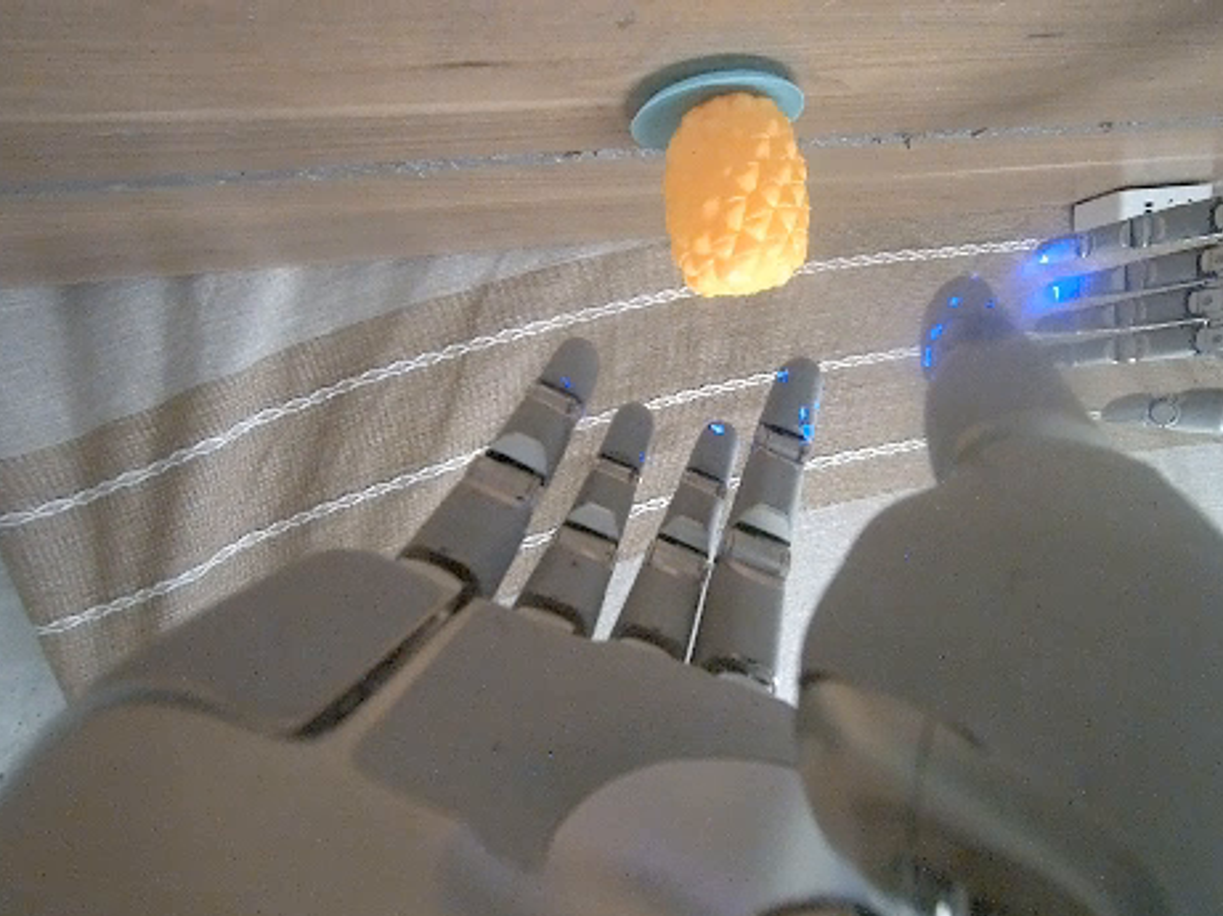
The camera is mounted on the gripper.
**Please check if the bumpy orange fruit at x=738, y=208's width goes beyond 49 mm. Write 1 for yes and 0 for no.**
1

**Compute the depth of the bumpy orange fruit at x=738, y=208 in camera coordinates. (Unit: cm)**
It's about 30.7 cm away.

